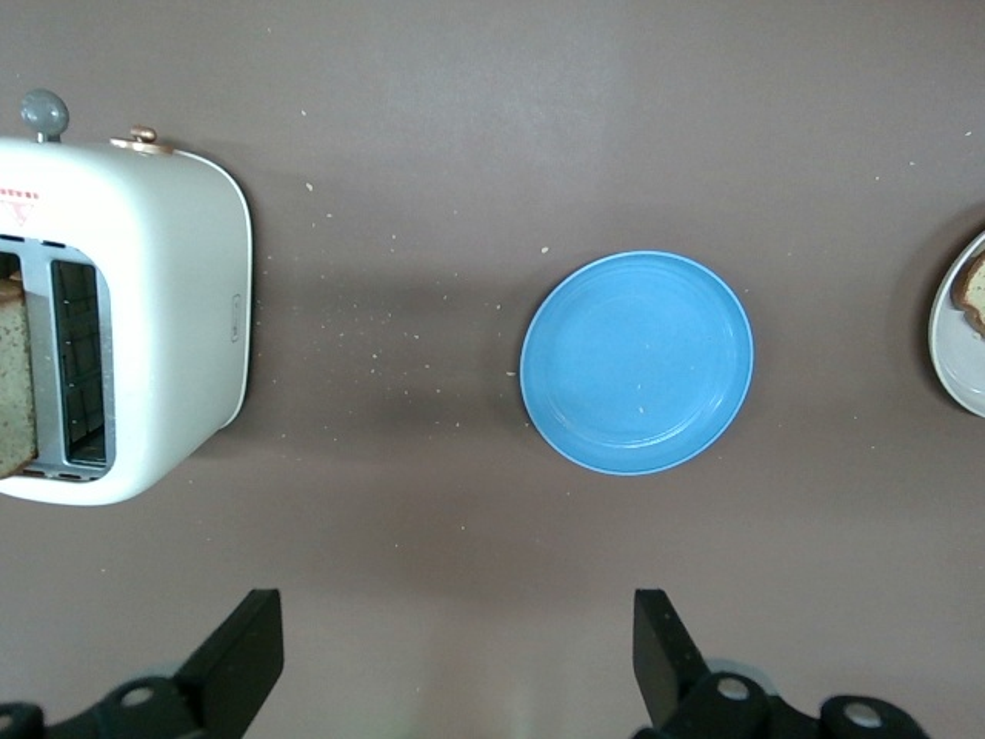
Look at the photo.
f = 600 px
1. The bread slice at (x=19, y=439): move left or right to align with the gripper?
Right.
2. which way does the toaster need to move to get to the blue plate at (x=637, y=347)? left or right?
Right.
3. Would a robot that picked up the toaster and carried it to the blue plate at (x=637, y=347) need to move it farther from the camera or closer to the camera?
Farther.
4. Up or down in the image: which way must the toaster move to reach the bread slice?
Down.
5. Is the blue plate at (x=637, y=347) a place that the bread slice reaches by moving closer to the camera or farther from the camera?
Farther.
